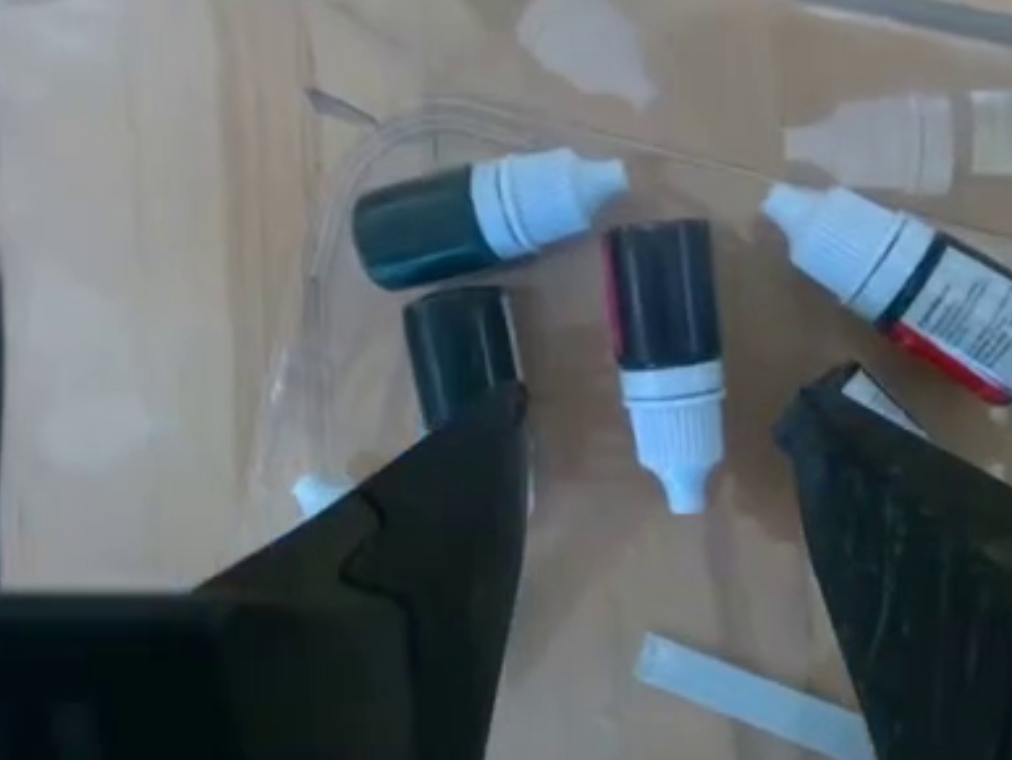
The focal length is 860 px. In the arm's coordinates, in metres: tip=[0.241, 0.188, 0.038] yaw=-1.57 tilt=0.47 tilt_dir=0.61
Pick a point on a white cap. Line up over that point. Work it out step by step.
White cap: pixel (675, 425)
Spot straight below the gripper: (701, 411)
Offset right in the image ≈ -0.004 m
Offset up in the image ≈ -0.003 m
Image right, in the arm's axes = (cos(yaw), sin(yaw)) = (cos(-1.57), sin(-1.57)) = (0.001, -1.000)
Image up, in the arm's axes = (-sin(yaw), cos(yaw)) = (1.000, 0.001)
Move = offset right · image right + offset up · image up = -0.004 · (0.001, -1.000) + (-0.003) · (1.000, 0.001) = (-0.003, 0.004) m
New position = tip + move = (0.241, 0.188) + (-0.003, 0.004) = (0.238, 0.192) m
Distance to move = √((-0.003)² + 0.004²) = 0.005 m
Lined up before the move (within 0.02 m)? 0.005 < 0.02, so yes
